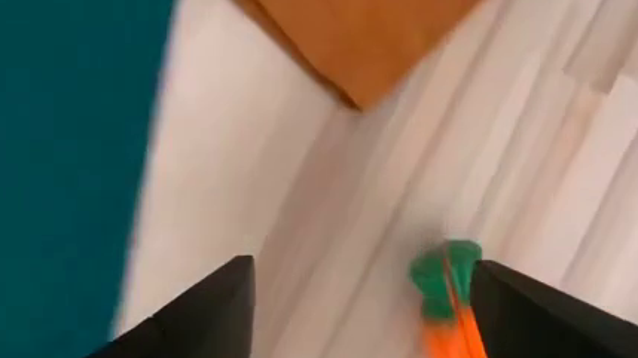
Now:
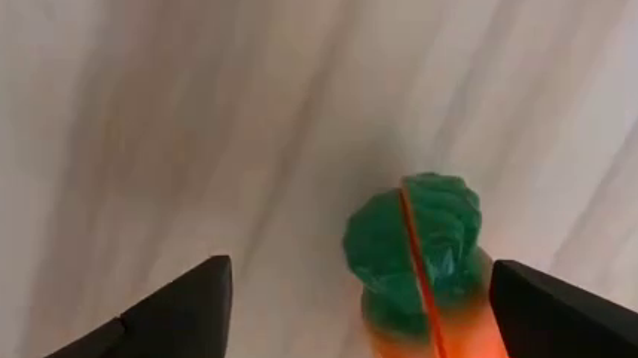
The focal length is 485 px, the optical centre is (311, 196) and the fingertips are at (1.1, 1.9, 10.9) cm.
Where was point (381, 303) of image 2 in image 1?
[431, 302]
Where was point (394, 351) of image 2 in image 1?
[438, 332]
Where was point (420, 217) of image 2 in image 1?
[451, 257]
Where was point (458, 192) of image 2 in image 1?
[474, 247]
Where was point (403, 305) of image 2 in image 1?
[442, 299]
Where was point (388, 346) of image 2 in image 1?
[435, 330]
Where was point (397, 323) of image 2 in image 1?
[439, 312]
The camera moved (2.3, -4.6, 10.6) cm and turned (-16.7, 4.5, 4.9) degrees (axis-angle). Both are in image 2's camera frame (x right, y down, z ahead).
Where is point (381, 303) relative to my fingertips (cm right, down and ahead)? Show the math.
Same point in image 1: (431, 302)
Lens distortion: small
Without the rotation = (431, 302) rotated by (16.7, -4.5, -4.9) degrees = (392, 150)
Parallax in y = 150 - 303 = -153 px
Pixels from centre = 150 - 196 = -46 px
Depth = (focal length * move down - pixels from centre * move ahead) / parallax = (485 * (-4.6) - (-46) * 10.6) / (-153) = (-2231 - (-487.6)) / (-153) = -1743.4 / (-153) = 11.4 cm
Right of the camera = (x - centre x) * depth / focal length = (381 - 311) * 11.4 / 485 = 1.6 cm
Down from the camera = (y - centre y) * depth / focal length = (303 - 196) * 11.4 / 485 = 2.5 cm
Offset = (right, down, depth) - fingertips = (1.6, 2.5, 11.4) - (1.1, 1.9, 10.9) = (0.5, 0.6, 0.5) cm
Is that point where the fingertips would close? yes
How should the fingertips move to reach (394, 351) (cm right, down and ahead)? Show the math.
Same point in image 1: (438, 332)
Lens distortion: small
Without the rotation = (438, 332) rotated by (16.7, -4.5, -4.9) degrees = (399, 177)
Parallax in y = 177 - 351 = -174 px
Pixels from centre = 177 - 196 = -19 px
Depth = (focal length * move down - pixels from centre * move ahead) / parallax = (485 * (-4.6) - (-19) * 10.6) / (-174) = (-2231 - (-201.4)) / (-174) = -2029.6 / (-174) = 11.7 cm
Right of the camera = (x - centre x) * depth / focal length = (394 - 311) * 11.7 / 485 = 2.0 cm
Down from the camera = (y - centre y) * depth / focal length = (351 - 196) * 11.7 / 485 = 3.7 cm
Offset = (right, down, depth) - fingertips = (2.0, 3.7, 11.7) - (1.1, 1.9, 10.9) = (0.9, 1.8, 0.8) cm
Is that point where the fingertips would close? no
